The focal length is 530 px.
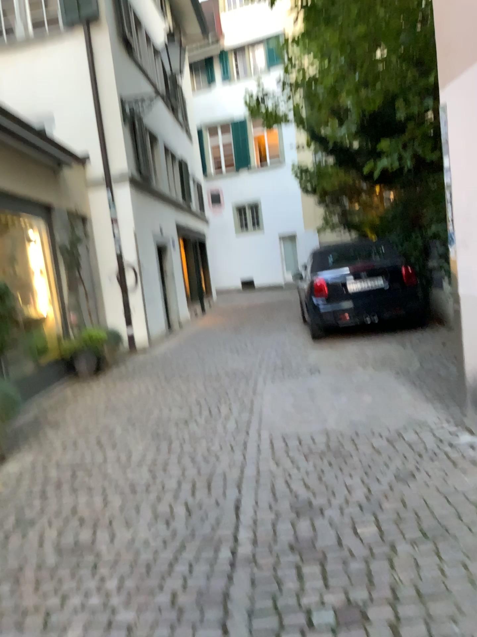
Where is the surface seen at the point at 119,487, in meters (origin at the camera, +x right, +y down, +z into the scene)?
(-0.71, 1.06, 3.20)

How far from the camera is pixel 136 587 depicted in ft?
7.16

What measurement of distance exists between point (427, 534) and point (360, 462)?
861mm

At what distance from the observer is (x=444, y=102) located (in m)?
3.26

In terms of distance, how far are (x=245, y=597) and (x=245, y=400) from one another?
2.85m

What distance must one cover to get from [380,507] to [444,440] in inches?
37.2

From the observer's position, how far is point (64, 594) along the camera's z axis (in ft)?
7.13

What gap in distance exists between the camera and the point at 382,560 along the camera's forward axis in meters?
2.16

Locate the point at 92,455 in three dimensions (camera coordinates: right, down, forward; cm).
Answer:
(-104, 102, 379)

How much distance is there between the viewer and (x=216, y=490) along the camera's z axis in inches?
120

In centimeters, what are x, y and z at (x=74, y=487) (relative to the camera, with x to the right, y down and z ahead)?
(-100, 108, 326)

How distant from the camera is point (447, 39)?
308 cm

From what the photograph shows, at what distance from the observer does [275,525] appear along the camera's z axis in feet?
8.46

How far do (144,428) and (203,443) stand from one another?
26.8 inches

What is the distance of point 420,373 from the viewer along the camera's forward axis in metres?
4.97

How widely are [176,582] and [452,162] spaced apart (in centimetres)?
276

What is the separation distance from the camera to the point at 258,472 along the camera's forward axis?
324 centimetres
